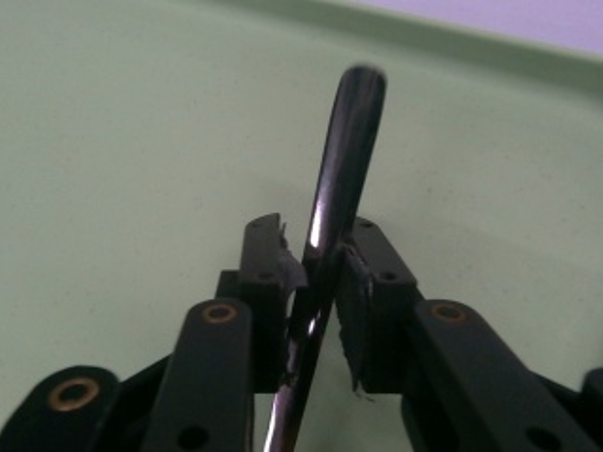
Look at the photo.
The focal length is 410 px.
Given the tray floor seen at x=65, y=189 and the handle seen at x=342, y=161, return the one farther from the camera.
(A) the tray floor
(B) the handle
(A) the tray floor
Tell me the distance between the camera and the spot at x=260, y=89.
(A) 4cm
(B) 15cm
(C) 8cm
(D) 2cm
(B) 15cm
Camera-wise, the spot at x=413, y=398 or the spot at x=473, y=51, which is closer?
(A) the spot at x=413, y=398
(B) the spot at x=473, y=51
(A) the spot at x=413, y=398
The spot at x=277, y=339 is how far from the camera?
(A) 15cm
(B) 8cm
(B) 8cm
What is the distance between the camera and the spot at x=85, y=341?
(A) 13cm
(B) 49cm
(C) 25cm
(A) 13cm
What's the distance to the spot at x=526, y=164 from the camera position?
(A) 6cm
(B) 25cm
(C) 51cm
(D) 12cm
(D) 12cm
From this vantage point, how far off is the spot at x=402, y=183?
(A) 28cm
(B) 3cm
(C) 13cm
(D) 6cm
(C) 13cm
